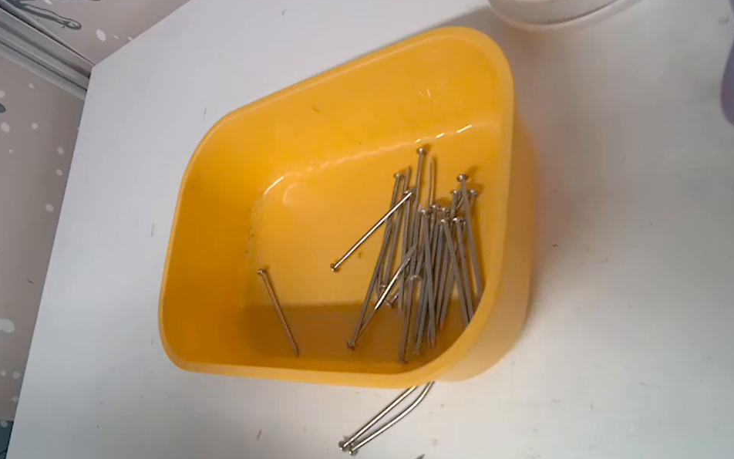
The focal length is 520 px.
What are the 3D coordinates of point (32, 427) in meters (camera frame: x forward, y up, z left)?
(0.539, -0.206, 0.375)

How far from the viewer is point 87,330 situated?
52.7cm

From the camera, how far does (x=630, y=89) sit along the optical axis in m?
0.274

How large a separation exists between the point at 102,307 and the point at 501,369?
0.431m

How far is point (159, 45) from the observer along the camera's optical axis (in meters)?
0.615

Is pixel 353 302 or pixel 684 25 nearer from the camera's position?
pixel 684 25

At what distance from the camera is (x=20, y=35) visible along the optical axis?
679mm

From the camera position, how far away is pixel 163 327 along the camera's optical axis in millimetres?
331

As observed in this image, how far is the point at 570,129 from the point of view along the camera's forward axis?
0.937ft

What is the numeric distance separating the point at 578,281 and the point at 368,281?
0.407 feet

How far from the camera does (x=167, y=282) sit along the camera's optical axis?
1.138ft

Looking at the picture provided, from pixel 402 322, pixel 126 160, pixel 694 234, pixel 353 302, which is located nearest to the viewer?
pixel 694 234

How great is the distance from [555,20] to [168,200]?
0.369 m

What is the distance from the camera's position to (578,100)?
28.8 cm

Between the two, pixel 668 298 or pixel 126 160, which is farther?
pixel 126 160

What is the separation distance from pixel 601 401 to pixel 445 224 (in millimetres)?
118

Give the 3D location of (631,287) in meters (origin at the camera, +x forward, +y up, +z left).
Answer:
(0.241, -0.026, -0.120)

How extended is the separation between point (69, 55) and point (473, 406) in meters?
0.712

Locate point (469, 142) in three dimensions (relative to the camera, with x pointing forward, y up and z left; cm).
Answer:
(31.7, 4.5, -5.9)

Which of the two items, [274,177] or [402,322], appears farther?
[274,177]

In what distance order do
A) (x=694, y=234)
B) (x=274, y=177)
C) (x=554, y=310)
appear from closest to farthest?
1. (x=694, y=234)
2. (x=554, y=310)
3. (x=274, y=177)

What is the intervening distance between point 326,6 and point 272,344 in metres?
0.257

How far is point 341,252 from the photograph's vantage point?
348 mm
